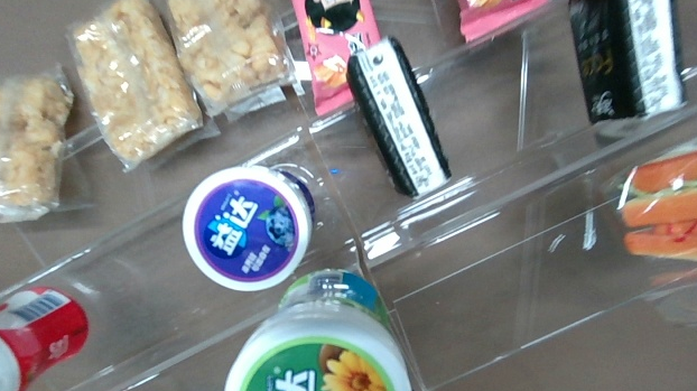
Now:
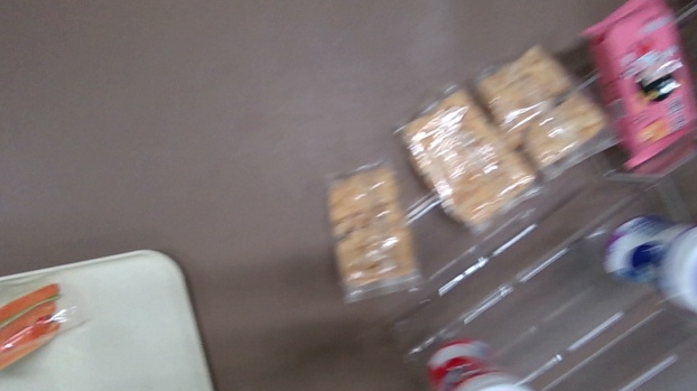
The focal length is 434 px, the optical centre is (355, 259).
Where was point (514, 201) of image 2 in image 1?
[167, 136]
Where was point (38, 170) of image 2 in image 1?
out of view
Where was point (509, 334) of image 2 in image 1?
[206, 305]
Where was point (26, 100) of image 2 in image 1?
out of view
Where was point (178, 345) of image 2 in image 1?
out of view
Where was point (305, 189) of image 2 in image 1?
out of view
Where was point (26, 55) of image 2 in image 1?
out of view
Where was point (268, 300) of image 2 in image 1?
out of view
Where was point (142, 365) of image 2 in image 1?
out of view
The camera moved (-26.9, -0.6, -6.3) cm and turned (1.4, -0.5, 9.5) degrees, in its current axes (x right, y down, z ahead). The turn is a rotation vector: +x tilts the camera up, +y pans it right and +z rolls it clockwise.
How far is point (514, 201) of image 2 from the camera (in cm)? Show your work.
In image 1: (167, 136)
Lens distortion: small
With the camera's turn undone = (167, 136) rotated by (-1.4, 0.5, -9.5) degrees = (156, 180)
Disparity in x = 156 − 514 = -358 px
Pixels from centre = 156 − 355 = -199 px
Depth = (focal length × move right − pixels from centre × move ahead) / disparity = (434 × (-26.9) − (-199) × (-6.3)) / (-358) = (-11674.6 − 1253.7) / (-358) = -12928.3 / (-358) = 36.1 cm
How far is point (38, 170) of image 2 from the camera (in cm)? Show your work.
In image 1: out of view, so can't triangulate
Depth by eye ≈ 39.0 cm
